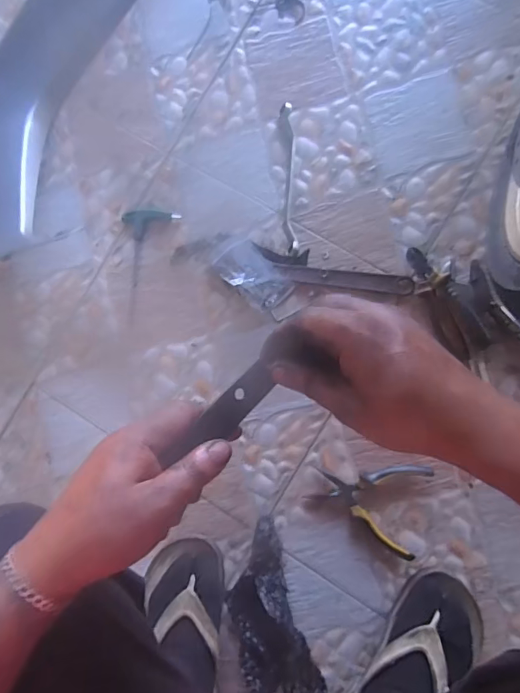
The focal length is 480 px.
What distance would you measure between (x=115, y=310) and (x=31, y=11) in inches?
20.01

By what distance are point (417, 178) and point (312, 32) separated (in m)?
0.273

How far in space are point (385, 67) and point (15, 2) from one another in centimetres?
60.1

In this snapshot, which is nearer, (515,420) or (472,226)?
(515,420)

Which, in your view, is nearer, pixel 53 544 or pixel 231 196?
pixel 53 544

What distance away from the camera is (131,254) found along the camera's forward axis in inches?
28.24

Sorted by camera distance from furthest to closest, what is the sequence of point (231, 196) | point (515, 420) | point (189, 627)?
point (231, 196) → point (189, 627) → point (515, 420)

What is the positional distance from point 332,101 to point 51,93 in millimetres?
431

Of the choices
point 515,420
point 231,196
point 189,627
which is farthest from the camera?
point 231,196

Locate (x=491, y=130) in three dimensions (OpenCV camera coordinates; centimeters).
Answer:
(32.1, -30.0, 66.8)

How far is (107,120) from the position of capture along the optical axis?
0.741m

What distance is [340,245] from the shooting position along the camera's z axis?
2.256 feet

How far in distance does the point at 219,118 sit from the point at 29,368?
471mm

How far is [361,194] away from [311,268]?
0.130 meters

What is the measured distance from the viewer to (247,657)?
0.643 m

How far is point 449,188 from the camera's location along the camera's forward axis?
667 millimetres

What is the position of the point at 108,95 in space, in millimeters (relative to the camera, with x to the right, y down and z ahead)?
(-234, -388, 744)

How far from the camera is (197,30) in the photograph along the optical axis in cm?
73.1

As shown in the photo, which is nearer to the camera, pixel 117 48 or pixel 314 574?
pixel 314 574

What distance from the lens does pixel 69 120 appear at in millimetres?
746

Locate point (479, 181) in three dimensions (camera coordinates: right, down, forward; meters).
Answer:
(0.303, -0.228, 0.666)

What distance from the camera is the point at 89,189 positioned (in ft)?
2.404

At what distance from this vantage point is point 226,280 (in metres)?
0.673
